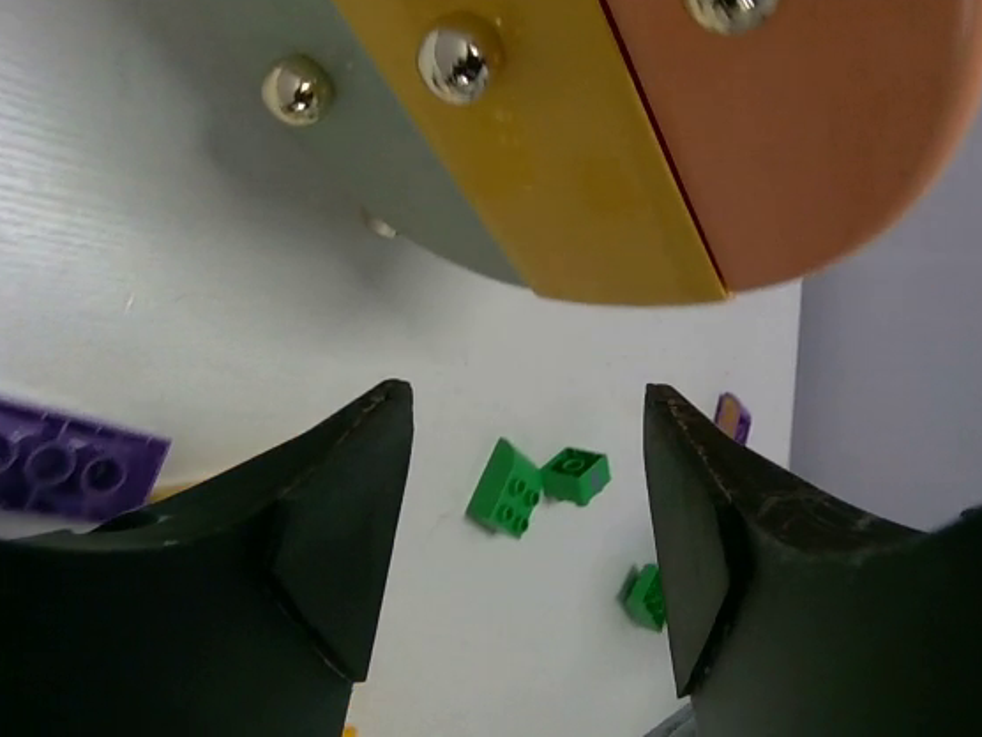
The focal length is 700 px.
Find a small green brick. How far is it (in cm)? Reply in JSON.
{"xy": [506, 497], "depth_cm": 38.4}
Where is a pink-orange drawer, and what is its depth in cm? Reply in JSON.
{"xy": [808, 126], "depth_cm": 16.6}
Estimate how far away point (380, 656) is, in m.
0.343
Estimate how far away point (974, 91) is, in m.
0.150
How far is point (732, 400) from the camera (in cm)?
65.9
